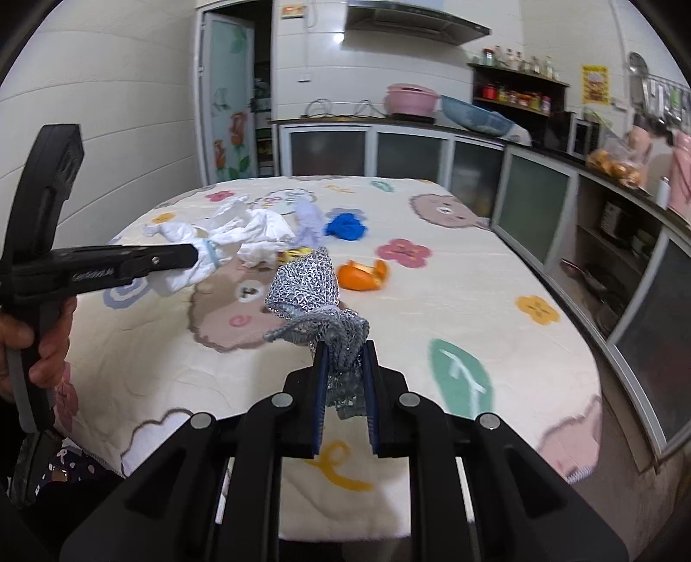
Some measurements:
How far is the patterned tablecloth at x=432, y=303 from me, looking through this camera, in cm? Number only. 29.7
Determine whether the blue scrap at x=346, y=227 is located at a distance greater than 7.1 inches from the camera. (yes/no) yes
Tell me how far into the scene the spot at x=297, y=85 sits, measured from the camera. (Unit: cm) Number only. 153.3
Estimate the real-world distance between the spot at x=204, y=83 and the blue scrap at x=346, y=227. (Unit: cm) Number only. 219.8
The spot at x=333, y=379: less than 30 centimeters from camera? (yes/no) yes
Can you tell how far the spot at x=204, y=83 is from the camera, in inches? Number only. 58.4
